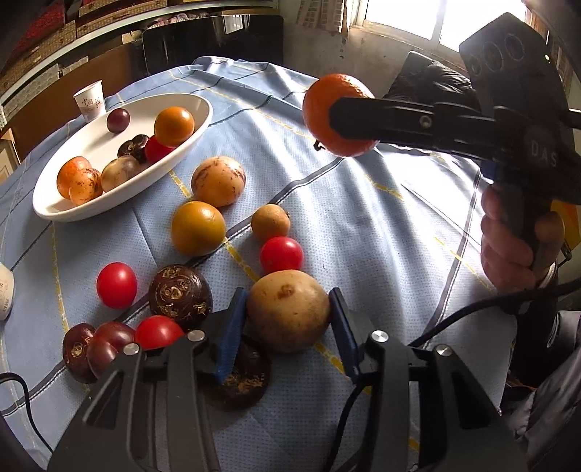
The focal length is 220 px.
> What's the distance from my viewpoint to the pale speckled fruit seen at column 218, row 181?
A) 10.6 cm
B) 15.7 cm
B
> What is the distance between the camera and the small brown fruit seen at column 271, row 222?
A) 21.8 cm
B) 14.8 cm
B
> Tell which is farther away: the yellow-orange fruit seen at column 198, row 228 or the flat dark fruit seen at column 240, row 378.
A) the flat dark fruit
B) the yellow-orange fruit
B
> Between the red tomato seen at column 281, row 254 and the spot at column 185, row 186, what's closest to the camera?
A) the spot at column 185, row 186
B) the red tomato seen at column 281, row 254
B
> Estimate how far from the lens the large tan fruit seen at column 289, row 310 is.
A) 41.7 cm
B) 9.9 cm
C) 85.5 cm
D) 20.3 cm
B
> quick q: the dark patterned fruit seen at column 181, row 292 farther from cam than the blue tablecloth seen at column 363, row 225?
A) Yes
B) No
B
